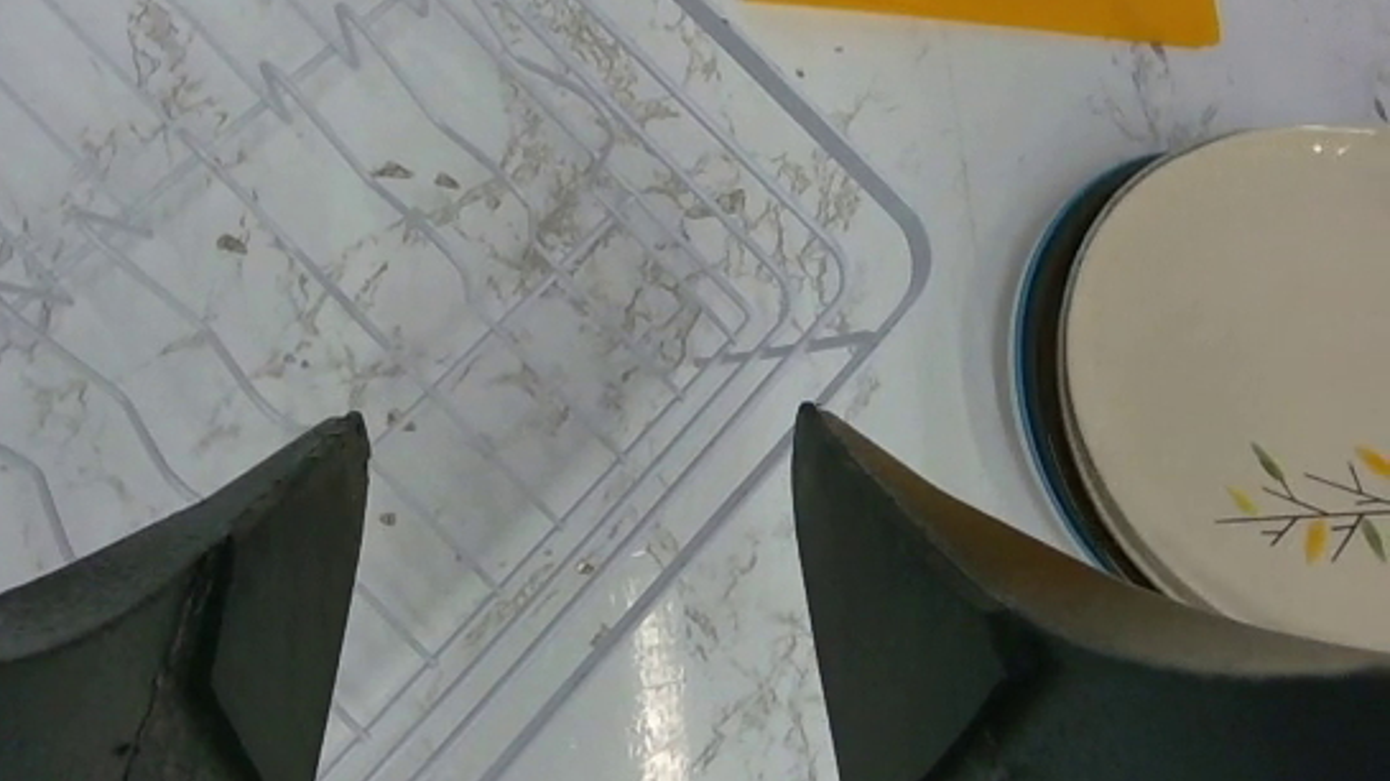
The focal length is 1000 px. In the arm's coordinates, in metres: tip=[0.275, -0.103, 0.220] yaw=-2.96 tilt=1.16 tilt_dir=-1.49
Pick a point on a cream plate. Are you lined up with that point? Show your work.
Cream plate: at (1228, 299)
Where the gripper would land if lowered vertically: (449, 526)
Gap right in the image ≈ 0.297 m
Gap up in the image ≈ 0.088 m
Image right, in the arm's axes = (cos(yaw), sin(yaw)) = (cos(-2.96), sin(-2.96)) = (-0.984, -0.181)
Image up, in the arm's axes = (-sin(yaw), cos(yaw)) = (0.181, -0.984)
Move = gap right × image right + gap up × image up = 0.297 × (-0.984, -0.181) + 0.088 × (0.181, -0.984) = (-0.276, -0.140) m
Target = tip + move = (0.275, -0.103) + (-0.276, -0.140) = (-0.001, -0.243) m
Length of the move = √((-0.276)² + (-0.140)²) = 0.309 m
Lined up (within 0.02 m)? 0.309 ≥ 0.02, so no
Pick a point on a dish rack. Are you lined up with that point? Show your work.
Dish rack: at (230, 95)
Where the gripper would land if lowered vertically: (449, 526)
Gap right in the image ≈ -0.085 m
Gap up in the image ≈ 0.152 m
Image right, in the arm's axes = (cos(yaw), sin(yaw)) = (cos(-2.96), sin(-2.96)) = (-0.984, -0.181)
Image up, in the arm's axes = (-sin(yaw), cos(yaw)) = (0.181, -0.984)
Move = gap right × image right + gap up × image up = -0.085 × (-0.984, -0.181) + 0.152 × (0.181, -0.984) = (0.111, -0.134) m
Target = tip + move = (0.275, -0.103) + (0.111, -0.134) = (0.386, -0.237) m
Length of the move = √(0.111² + (-0.134)²) = 0.174 m
Lined up (within 0.02 m)? 0.174 ≥ 0.02, so no
